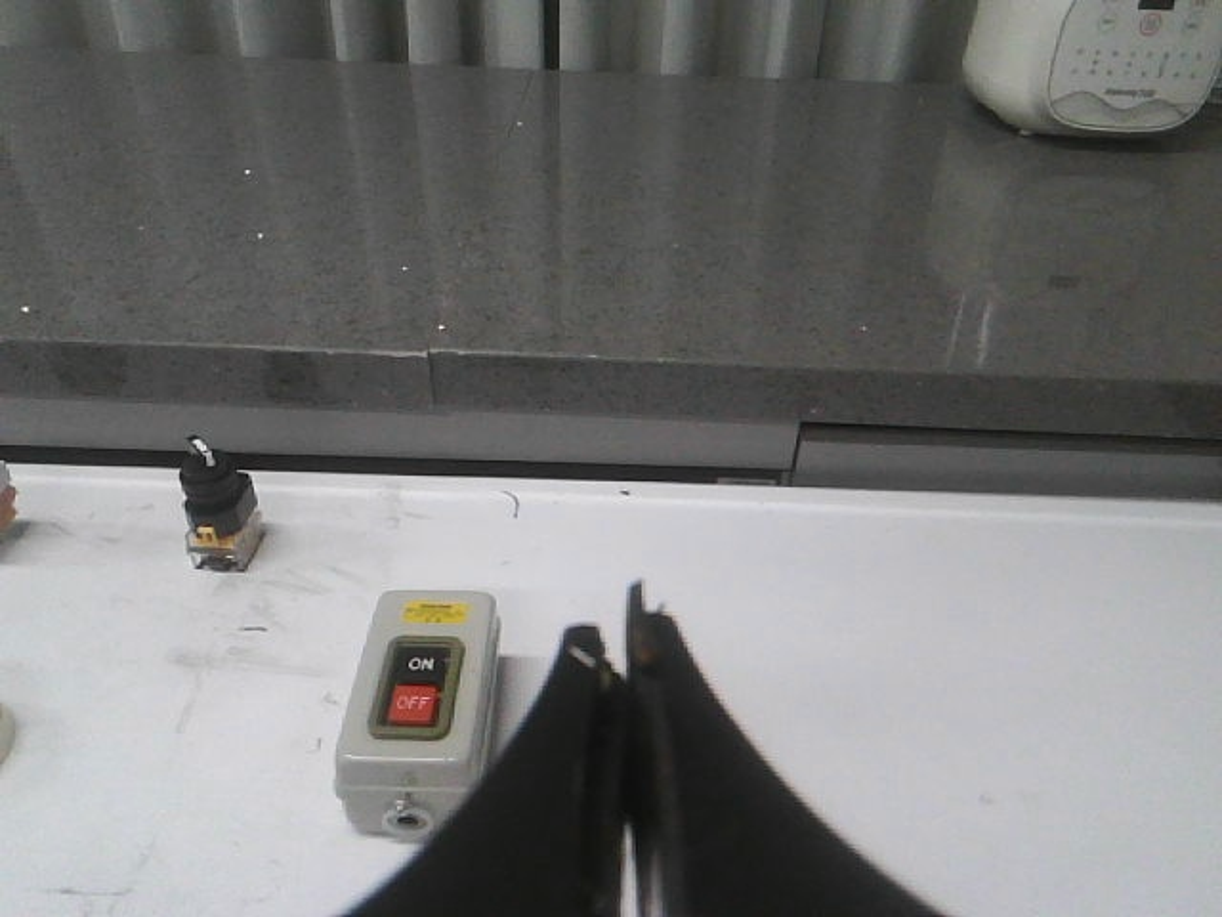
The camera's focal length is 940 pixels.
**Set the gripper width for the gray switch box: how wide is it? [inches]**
around 2.3 inches

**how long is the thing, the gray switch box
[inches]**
around 4.1 inches

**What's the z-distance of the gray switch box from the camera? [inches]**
around 14.9 inches

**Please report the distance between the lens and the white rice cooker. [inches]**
around 31.8 inches

